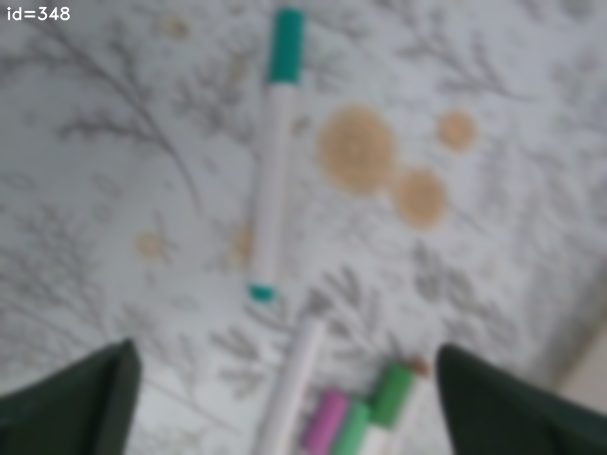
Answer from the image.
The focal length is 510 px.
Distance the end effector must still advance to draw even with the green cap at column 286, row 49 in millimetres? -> 131 millimeters
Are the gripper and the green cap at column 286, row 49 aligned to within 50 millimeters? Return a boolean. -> True
